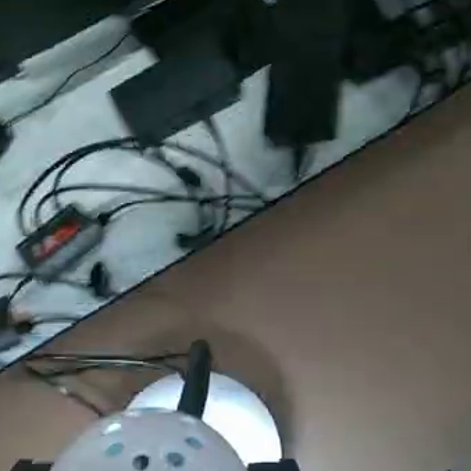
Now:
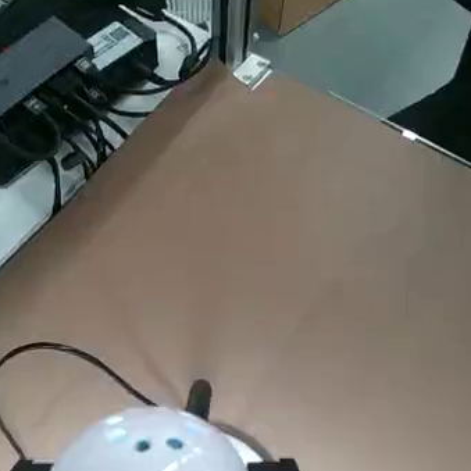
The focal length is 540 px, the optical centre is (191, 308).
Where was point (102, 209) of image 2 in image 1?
[451, 129]
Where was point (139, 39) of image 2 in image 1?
out of view
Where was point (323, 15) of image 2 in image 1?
out of view
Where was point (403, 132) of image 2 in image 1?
out of view
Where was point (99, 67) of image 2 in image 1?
out of view
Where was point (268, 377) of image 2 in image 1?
out of view
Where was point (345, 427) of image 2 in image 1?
out of view
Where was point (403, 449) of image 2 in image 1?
out of view
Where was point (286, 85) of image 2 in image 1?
out of view
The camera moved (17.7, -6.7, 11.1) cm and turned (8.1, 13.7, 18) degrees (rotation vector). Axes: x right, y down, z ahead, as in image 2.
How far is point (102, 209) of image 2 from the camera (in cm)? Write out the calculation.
Same point in image 1: (451, 129)
Lens distortion: small
With the camera's turn undone = (451, 129) rotated by (-8.1, -13.7, -18) degrees = (253, 174)
Disparity in x = 253 - 102 = 151 px
Pixels from centre = 253 - 191 = 62 px
Depth = (focal length * move right - pixels from centre * move ahead) / disparity = (540 * 17.7 - 62 * 11.1) / 151 = (9558 - 688.2) / 151 = 8869.8 / 151 = 58.7 cm
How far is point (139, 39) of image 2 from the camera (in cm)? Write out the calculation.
Same point in image 1: out of view, so can't triangulate
Estimated depth: about 63.3 cm
